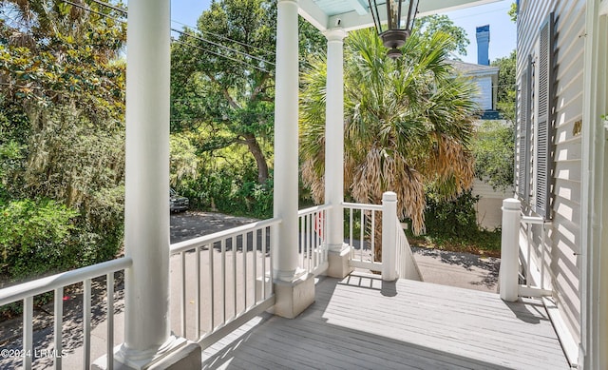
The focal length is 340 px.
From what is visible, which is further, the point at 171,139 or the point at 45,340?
the point at 171,139

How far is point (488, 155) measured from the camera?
34.0ft

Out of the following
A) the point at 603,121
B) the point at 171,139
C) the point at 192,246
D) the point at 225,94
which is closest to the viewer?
the point at 603,121

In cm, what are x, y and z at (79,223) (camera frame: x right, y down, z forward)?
(-453, 78, 685)

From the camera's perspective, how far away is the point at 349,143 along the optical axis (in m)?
5.20

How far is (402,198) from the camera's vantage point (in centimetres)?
516

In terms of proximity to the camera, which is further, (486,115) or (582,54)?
(486,115)

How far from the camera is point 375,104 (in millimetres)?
5160

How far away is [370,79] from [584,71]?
11.5 feet

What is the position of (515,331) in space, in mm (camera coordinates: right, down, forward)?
(1741, 1205, 2799)

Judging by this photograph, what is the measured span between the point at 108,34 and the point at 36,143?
2.52 m

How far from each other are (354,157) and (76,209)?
211 inches

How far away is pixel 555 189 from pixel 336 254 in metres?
2.27

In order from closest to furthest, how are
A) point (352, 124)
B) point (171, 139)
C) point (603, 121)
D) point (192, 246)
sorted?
1. point (603, 121)
2. point (192, 246)
3. point (352, 124)
4. point (171, 139)

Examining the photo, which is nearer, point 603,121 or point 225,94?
point 603,121

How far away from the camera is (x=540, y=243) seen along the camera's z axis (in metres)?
3.92

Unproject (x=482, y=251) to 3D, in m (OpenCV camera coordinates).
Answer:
(4.99, 1.86, 9.52)

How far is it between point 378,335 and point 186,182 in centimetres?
1310

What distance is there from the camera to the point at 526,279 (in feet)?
13.9

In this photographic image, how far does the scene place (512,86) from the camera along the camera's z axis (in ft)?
46.3

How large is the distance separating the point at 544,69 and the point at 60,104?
293 inches

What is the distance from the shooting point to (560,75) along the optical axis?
2.91 m

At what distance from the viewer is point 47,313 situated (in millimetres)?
6059
